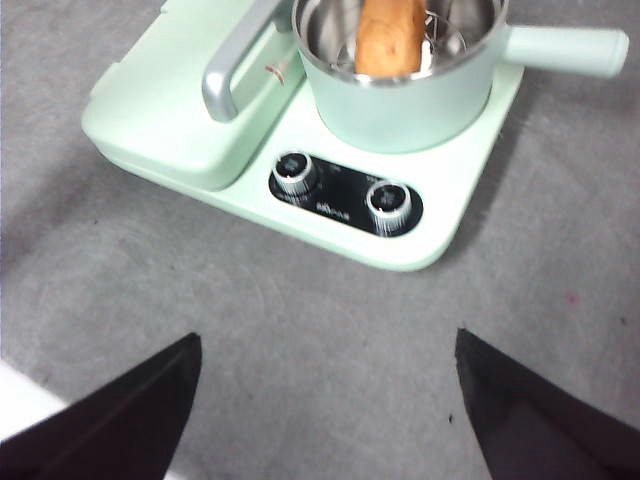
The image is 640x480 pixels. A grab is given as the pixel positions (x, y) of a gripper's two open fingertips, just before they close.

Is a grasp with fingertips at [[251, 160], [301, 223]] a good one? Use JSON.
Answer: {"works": false, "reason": "slips"}

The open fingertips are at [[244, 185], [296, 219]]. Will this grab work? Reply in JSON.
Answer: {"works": false, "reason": "misses"}

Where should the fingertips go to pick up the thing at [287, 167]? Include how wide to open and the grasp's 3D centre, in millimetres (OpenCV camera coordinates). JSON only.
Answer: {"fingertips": [[274, 199], [317, 155]], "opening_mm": 54, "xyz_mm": [-27, -52, 380]}

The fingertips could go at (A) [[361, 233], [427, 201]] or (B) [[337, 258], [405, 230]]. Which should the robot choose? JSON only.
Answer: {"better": "A", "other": "slips"}

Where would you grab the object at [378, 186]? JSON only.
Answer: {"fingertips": [[354, 213], [425, 203]]}

